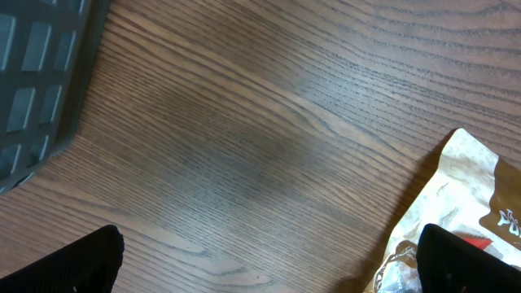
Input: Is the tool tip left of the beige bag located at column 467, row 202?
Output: Yes.
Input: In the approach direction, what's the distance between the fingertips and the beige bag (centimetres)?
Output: 8.3
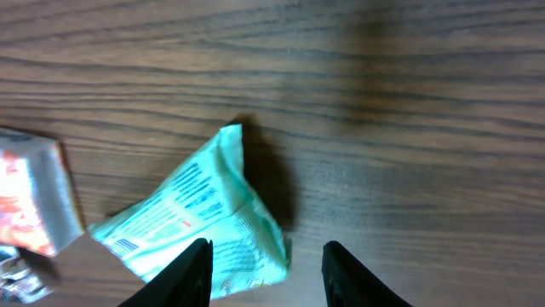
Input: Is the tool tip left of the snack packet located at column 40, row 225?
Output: No.
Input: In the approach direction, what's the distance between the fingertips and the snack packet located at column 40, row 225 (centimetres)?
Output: 5.7
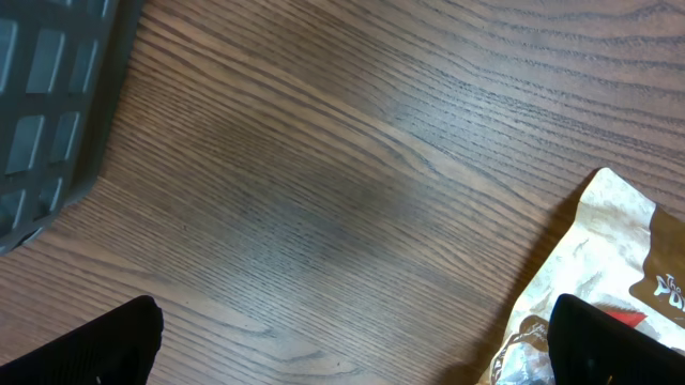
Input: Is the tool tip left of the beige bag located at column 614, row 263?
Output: Yes.
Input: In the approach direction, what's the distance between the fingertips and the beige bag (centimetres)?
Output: 8.3
